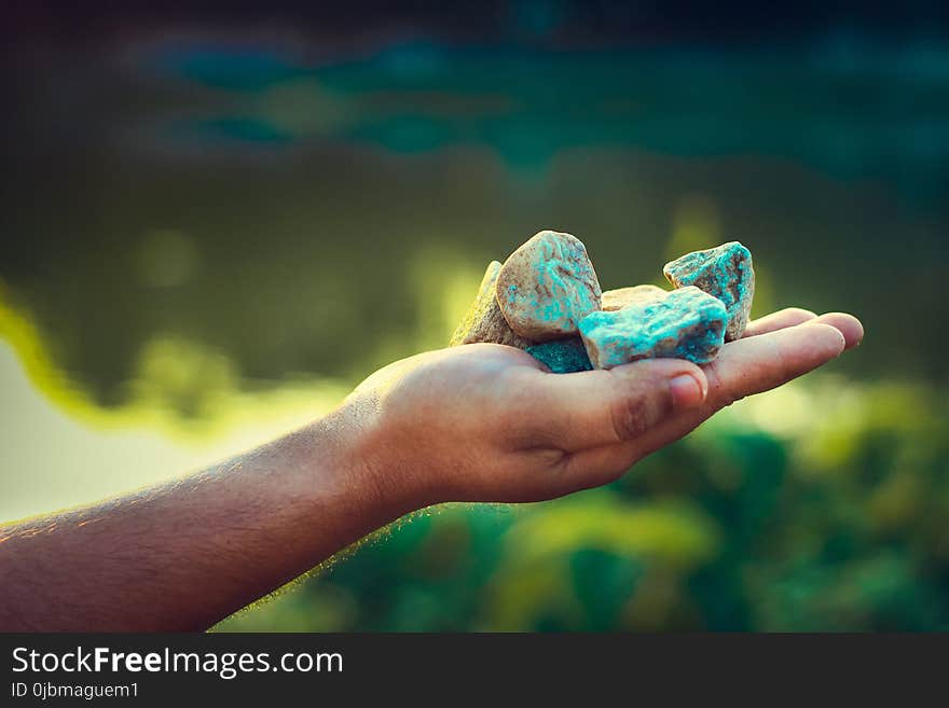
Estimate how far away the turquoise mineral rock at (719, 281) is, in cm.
82.7
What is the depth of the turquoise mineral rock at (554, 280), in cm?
80.9
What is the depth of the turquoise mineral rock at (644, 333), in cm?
78.3
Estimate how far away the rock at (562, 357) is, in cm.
81.3
